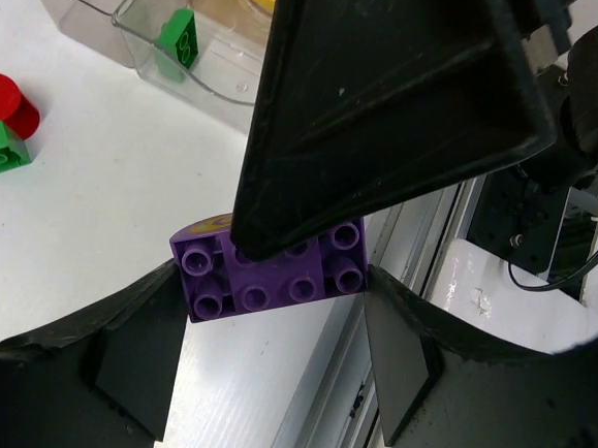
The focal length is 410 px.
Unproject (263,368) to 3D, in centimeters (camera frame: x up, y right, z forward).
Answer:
(-10.2, -2.5, 28.6)

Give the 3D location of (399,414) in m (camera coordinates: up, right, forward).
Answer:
(-0.047, 0.025, 0.098)

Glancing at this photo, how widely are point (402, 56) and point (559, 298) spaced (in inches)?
12.85

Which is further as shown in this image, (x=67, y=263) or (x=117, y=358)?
(x=67, y=263)

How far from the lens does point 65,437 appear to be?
0.067 metres

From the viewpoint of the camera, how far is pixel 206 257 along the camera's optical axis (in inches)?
5.20

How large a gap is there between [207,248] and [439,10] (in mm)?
90

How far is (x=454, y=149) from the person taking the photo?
0.303ft

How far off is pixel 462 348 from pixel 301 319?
0.759 feet

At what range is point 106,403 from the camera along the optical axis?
8.1 centimetres

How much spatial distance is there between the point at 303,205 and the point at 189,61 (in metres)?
0.269

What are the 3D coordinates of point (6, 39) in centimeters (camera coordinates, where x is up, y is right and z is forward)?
(14.4, -22.9, 31.2)

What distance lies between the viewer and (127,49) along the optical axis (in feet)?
0.962

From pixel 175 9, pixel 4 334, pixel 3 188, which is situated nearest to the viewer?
pixel 4 334

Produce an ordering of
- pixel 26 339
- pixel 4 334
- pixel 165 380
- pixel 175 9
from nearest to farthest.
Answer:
pixel 26 339, pixel 165 380, pixel 4 334, pixel 175 9

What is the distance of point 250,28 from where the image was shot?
33.0cm

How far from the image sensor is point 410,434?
0.293ft

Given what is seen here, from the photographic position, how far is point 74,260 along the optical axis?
28.1 centimetres

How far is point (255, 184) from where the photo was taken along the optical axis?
0.102 m

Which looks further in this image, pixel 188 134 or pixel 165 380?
pixel 188 134

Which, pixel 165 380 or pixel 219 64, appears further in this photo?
pixel 219 64

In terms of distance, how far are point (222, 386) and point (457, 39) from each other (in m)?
0.261

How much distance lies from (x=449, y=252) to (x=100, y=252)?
266 mm
